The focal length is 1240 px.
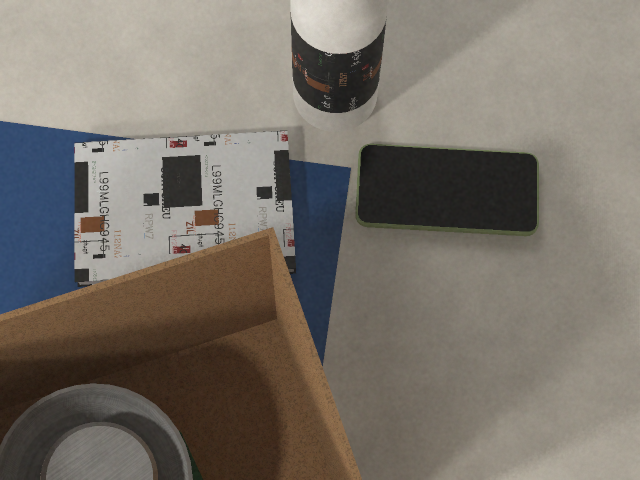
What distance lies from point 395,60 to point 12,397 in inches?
17.68

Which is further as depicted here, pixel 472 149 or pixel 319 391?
pixel 472 149

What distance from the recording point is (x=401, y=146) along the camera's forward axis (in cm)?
109.4

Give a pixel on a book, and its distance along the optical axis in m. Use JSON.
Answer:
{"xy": [176, 199], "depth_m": 1.068}

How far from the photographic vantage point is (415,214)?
1.07 metres

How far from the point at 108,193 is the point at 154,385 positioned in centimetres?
17.2

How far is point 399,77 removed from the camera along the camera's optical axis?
1.12 m

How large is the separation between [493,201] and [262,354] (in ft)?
0.79

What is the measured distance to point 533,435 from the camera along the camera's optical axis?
1.02m

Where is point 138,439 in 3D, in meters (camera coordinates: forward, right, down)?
(0.918, -0.134, 0.148)

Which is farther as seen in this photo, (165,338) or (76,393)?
(165,338)

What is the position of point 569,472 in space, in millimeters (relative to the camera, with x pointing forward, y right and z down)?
(1010, 203, 189)

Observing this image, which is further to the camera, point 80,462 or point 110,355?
point 110,355

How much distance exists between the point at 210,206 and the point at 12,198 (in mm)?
175

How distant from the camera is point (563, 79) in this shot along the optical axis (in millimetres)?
1125

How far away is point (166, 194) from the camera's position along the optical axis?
1070 millimetres

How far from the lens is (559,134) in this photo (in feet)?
3.63

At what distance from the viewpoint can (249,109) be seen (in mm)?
1113
